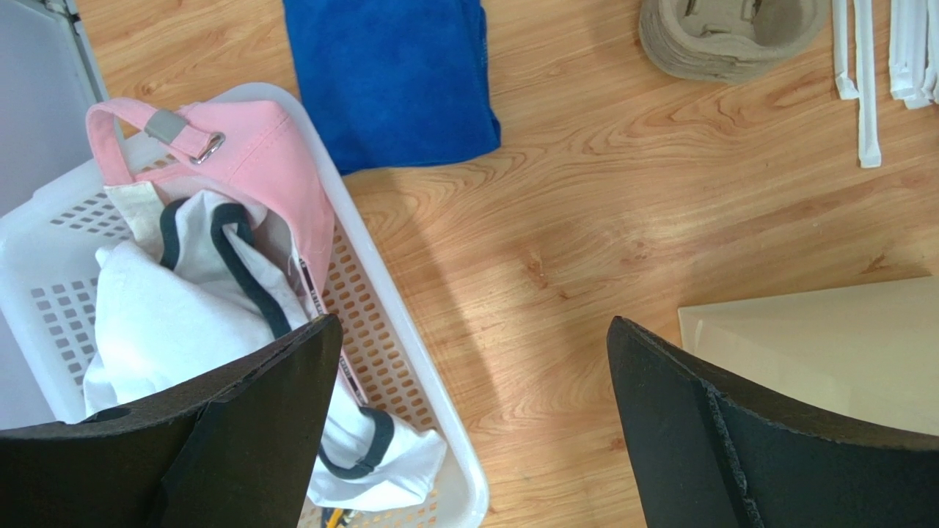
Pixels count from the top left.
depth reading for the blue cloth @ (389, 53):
0.384 m
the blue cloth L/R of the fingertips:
left
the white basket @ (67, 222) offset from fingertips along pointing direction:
0.169 m
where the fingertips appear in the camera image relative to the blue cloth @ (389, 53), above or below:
below
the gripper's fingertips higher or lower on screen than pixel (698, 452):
higher
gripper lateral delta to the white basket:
left by 0.308 m
